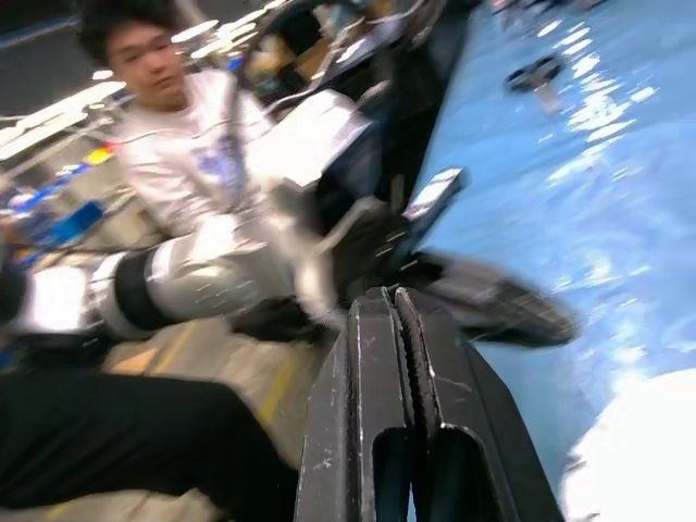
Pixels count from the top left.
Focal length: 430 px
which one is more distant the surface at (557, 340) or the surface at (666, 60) Depth comparison of the surface at (557, 340) and the surface at (666, 60): the farther is the surface at (666, 60).
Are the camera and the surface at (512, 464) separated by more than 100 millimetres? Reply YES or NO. NO
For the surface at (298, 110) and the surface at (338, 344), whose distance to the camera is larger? Out of the surface at (298, 110) and the surface at (338, 344), the one further from the camera is the surface at (298, 110).
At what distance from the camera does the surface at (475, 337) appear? The surface at (475, 337) appears at a camera distance of 146 millimetres.
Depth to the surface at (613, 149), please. The z-distance from the camera to the surface at (613, 149) is 323 millimetres.
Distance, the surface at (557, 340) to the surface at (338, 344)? The real-world distance between the surface at (557, 340) and the surface at (338, 344) is approximately 89 millimetres.
